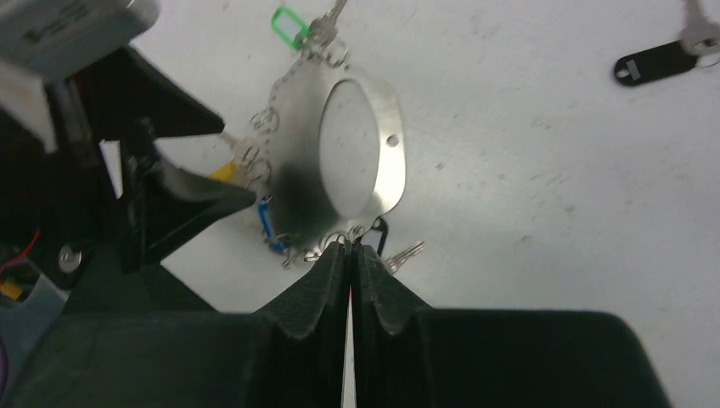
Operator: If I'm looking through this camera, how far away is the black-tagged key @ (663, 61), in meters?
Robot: 0.234 m.
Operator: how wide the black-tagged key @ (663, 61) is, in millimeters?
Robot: 21 mm.
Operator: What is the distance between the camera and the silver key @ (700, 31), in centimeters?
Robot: 23.2 cm.
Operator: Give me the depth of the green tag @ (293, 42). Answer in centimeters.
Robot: 32.2 cm.
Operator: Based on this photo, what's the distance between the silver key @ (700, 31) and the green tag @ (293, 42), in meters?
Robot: 0.290 m.
